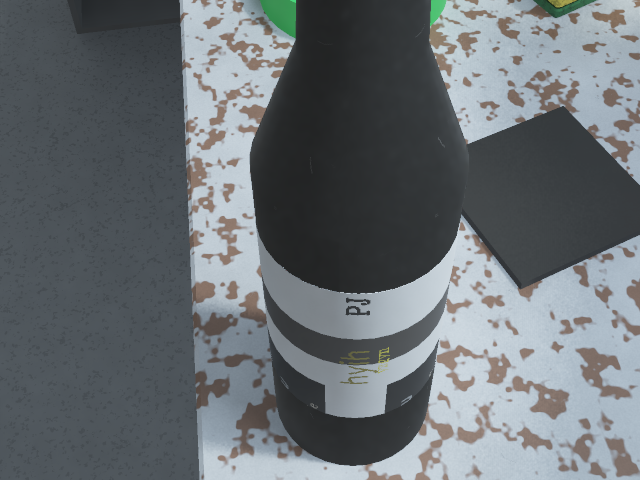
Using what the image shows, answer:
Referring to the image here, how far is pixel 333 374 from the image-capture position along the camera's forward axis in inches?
11.26

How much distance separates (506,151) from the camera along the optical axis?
430 millimetres

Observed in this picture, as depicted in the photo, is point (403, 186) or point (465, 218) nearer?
point (403, 186)

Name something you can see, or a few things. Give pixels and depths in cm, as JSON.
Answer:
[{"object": "tile", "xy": [548, 196], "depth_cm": 41.2}]

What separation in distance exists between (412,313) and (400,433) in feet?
0.27

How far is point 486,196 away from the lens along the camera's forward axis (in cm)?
41.3

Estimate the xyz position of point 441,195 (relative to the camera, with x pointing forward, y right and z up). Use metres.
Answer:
(0.232, 0.031, 0.011)

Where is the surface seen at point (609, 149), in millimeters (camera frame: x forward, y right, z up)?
(435, 139, 43)

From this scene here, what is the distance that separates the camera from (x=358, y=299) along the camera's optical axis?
250 mm

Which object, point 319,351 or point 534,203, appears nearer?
point 319,351

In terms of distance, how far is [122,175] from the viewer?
1624mm

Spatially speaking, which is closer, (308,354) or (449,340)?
(308,354)

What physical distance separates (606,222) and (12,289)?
1247mm

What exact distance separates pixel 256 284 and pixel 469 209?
0.10 metres

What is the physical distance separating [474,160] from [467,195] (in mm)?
22

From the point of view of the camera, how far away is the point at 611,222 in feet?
1.32

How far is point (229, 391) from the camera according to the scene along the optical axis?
0.36 m

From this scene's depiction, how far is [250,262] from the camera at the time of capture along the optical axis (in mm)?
398
